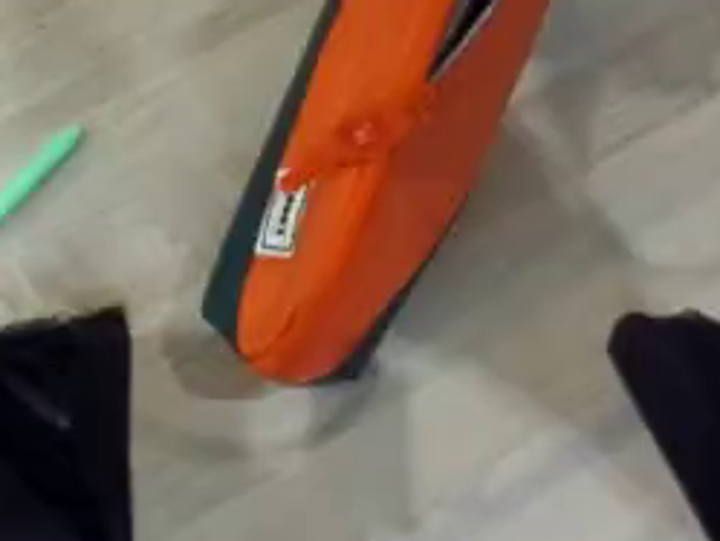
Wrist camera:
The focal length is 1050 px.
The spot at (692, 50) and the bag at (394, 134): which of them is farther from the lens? spot at (692, 50)
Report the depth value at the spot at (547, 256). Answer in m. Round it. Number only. 0.52
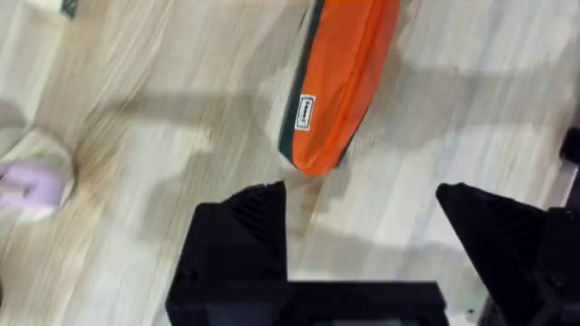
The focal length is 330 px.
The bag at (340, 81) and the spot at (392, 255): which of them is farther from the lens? spot at (392, 255)
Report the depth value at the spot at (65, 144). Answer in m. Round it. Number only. 0.35
